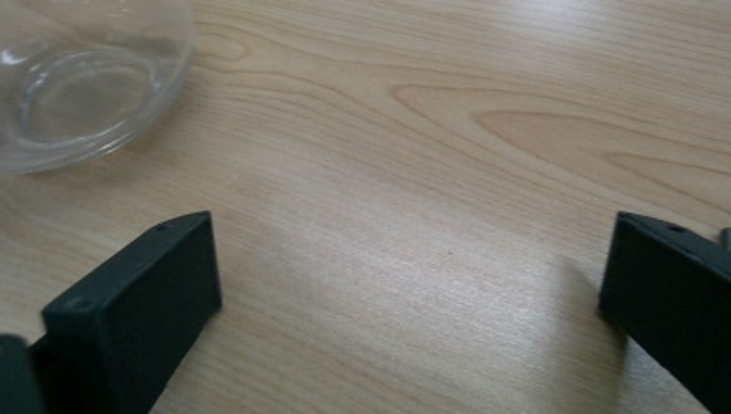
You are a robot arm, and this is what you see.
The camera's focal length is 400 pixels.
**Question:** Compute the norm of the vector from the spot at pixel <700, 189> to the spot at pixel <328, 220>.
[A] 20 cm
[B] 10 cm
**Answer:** B

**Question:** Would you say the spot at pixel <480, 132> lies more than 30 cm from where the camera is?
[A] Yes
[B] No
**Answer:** B

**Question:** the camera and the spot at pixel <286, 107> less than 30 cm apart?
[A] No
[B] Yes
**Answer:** B

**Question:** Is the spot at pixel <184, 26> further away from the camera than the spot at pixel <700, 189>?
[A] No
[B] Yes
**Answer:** B

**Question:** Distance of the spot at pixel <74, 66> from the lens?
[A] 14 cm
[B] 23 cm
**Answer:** A

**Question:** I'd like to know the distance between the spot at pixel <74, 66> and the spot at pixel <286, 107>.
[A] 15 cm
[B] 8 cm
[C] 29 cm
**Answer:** B

